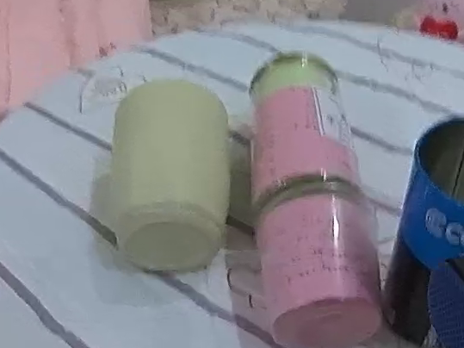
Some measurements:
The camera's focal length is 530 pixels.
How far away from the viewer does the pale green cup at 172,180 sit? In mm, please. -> The pale green cup at 172,180 sits 292 mm from the camera.
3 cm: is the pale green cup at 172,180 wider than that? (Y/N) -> Y.
